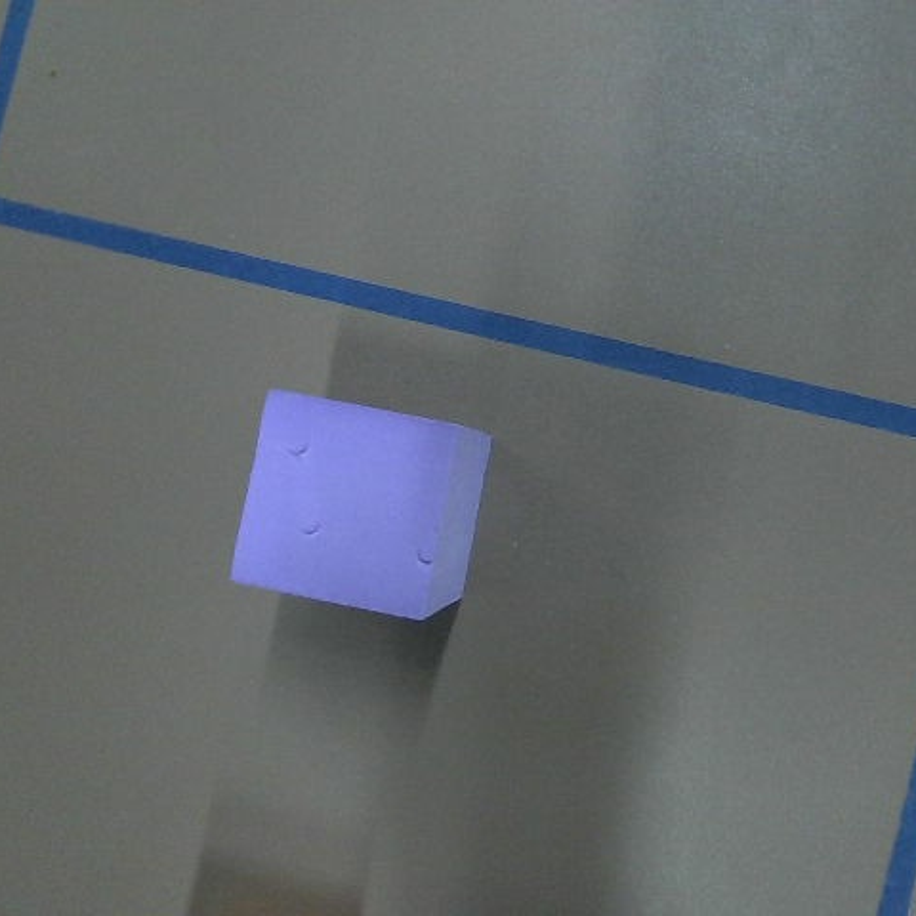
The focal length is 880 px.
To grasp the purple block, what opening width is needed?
roughly 7.5 centimeters
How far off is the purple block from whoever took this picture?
The purple block sits about 26.6 centimeters away.
